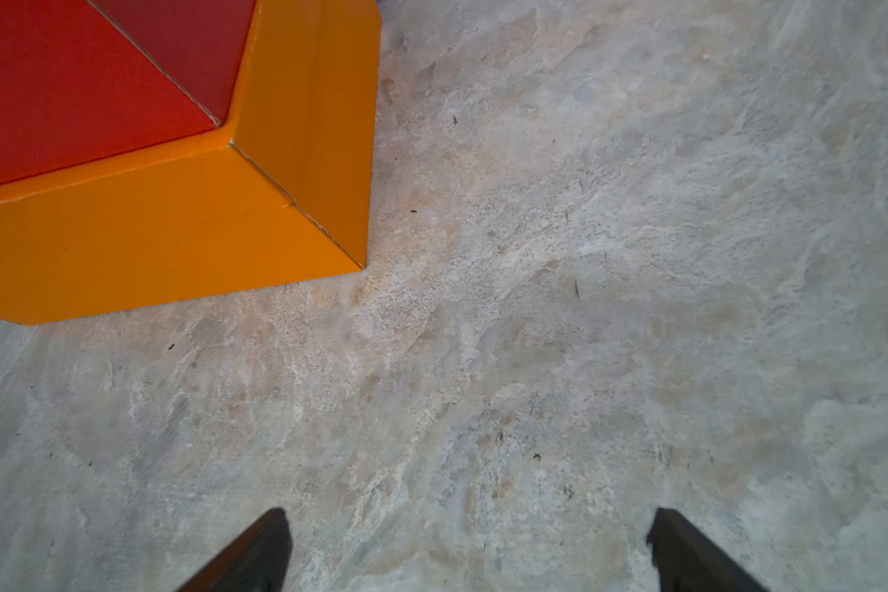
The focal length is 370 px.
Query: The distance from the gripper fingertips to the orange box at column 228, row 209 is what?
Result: The fingertips are 0.189m from the orange box.
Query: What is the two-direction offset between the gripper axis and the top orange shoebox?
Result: Move the gripper 0.122m left and 0.090m up.
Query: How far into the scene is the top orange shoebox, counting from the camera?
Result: 0.147m, roughly.
